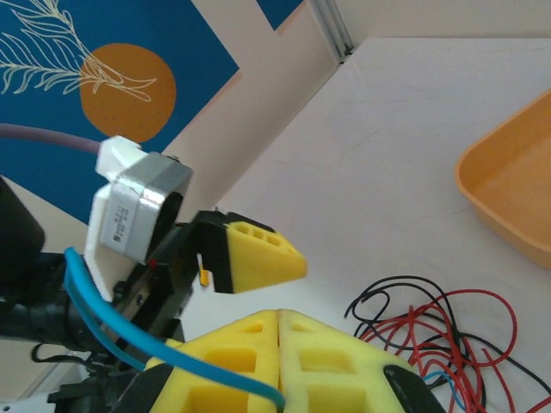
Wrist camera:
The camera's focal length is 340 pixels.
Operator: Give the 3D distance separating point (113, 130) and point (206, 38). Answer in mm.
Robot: 235 millimetres
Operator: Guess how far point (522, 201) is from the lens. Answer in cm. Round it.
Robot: 37 centimetres
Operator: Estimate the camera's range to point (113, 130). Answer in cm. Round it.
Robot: 57 centimetres
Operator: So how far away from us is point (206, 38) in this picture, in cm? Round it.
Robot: 61 centimetres
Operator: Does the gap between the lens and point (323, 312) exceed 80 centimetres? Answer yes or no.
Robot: no
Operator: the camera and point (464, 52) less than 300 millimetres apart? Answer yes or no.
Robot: no
